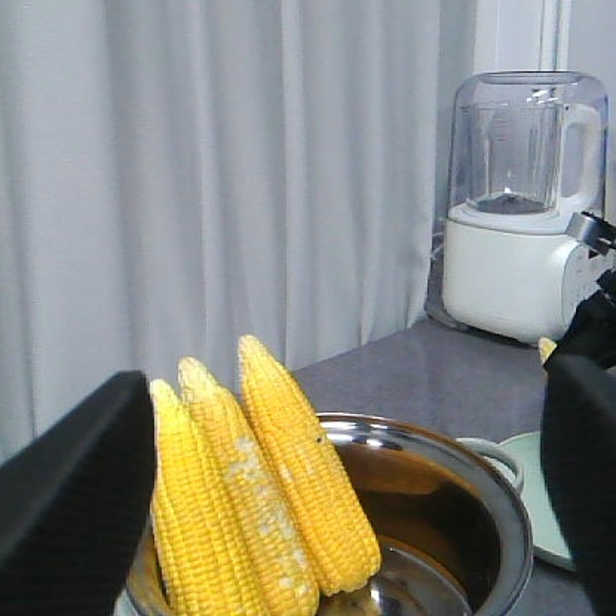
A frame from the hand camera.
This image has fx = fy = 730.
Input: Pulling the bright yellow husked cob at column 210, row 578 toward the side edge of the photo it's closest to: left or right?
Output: left
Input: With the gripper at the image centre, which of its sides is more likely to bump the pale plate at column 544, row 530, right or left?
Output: right
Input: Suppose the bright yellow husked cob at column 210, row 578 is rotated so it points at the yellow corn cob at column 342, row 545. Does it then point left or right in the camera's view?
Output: right
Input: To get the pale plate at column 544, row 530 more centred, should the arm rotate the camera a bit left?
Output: no
